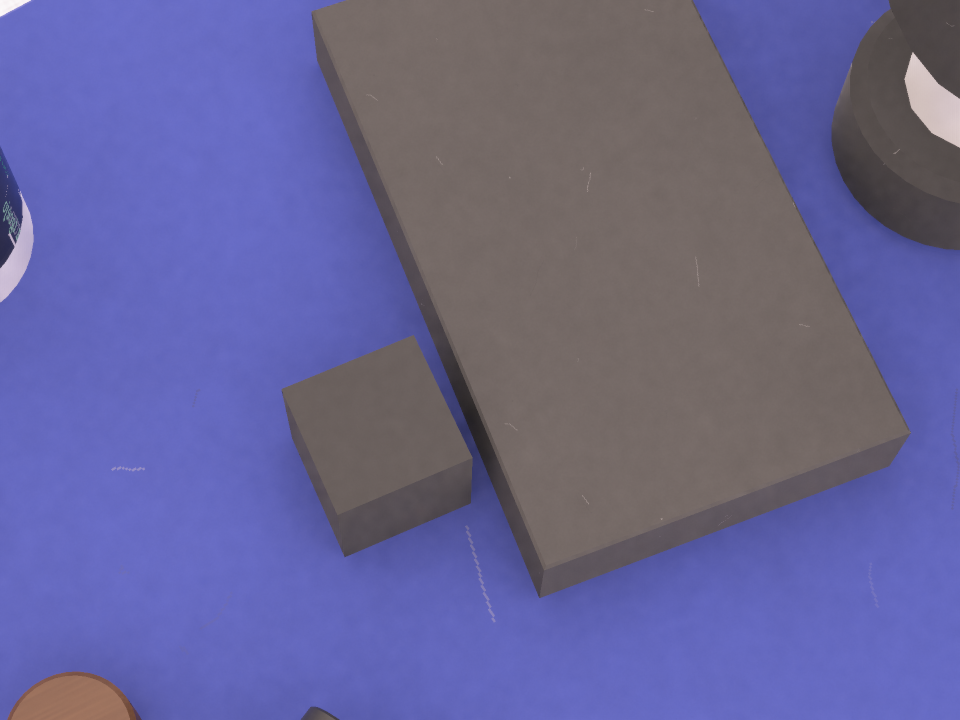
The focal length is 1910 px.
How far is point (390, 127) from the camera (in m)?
0.520
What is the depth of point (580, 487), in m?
0.482
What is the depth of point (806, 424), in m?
0.489
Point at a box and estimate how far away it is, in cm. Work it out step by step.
Pixel: (605, 270)
Edge pixels: (421, 312), (776, 166)
Span in the image = sqrt((776 - 421)**2 + (312 - 166)**2) = 384 px
Real span ~ 10.4 cm
Distance from the camera = focal length * real span / span in the image = 1910 * 10.4 / 384 = 51.7 cm
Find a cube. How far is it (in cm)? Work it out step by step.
Pixel: (379, 445)
Edge pixels: (308, 475), (451, 414)
Span in the image = sqrt((451 - 308)**2 + (475 - 414)**2) = 155 px
Real span ~ 4.0 cm
Distance from the camera = focal length * real span / span in the image = 1910 * 4.0 / 155 = 49.3 cm
